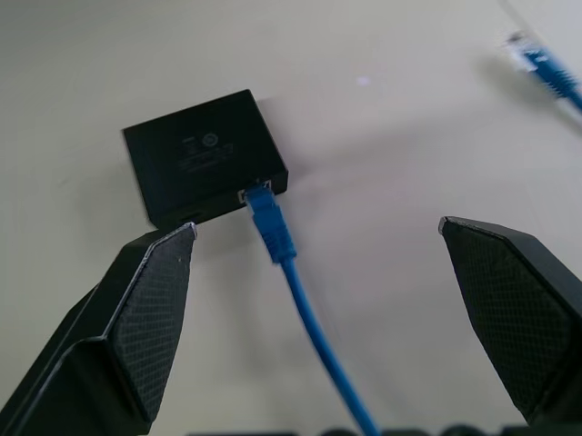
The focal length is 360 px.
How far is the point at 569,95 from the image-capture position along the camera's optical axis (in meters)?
0.177

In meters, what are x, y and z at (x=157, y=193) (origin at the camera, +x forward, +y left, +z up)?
(0.134, 0.048, 0.009)

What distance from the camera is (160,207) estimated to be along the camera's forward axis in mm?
132

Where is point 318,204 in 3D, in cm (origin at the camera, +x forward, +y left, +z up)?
(15.3, -1.4, 0.5)

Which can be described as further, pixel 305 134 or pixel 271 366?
pixel 305 134

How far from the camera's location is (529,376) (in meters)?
0.066

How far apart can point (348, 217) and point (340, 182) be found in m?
0.018

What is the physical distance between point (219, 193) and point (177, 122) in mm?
38

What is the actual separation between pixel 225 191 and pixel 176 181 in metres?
0.019

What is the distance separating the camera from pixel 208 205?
0.455 feet

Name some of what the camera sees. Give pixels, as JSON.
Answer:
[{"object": "blue Ethernet cable", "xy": [293, 277]}]

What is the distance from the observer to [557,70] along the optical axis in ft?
0.587

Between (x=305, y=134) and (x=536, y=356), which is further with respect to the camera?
(x=305, y=134)

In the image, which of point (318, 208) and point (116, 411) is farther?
point (318, 208)

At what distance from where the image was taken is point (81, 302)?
6.5cm

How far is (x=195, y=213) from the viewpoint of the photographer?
0.454ft

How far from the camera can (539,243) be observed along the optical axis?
0.244ft

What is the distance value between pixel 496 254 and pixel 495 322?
14mm
